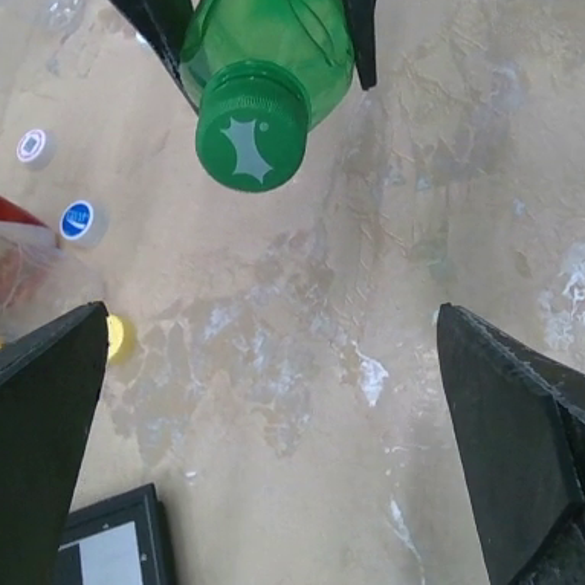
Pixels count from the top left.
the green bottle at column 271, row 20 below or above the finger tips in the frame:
Above.
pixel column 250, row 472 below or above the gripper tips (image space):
Below.
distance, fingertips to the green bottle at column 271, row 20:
93 mm.
